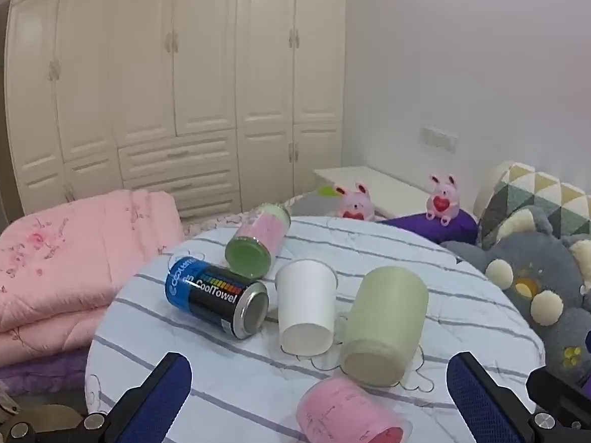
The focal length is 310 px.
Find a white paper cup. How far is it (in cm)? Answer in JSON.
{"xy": [305, 283], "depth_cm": 31.7}
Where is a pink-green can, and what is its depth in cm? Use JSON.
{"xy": [252, 251], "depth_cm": 40.0}
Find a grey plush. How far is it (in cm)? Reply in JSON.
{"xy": [543, 260], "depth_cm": 68.0}
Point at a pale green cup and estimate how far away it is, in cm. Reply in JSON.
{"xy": [386, 317], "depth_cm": 26.7}
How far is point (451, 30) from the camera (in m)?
1.042
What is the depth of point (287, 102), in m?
1.888
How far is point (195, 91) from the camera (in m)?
1.593
